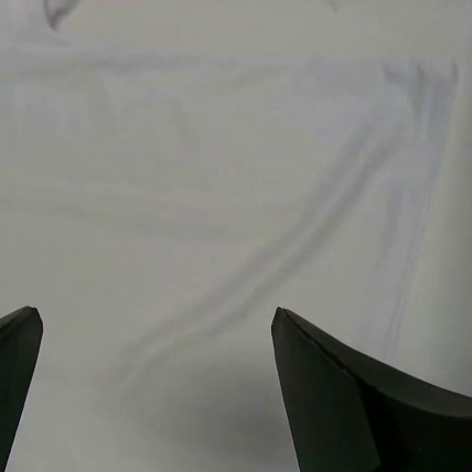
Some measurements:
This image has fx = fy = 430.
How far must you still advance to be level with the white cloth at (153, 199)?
0.197 m
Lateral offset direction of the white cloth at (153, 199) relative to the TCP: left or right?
left
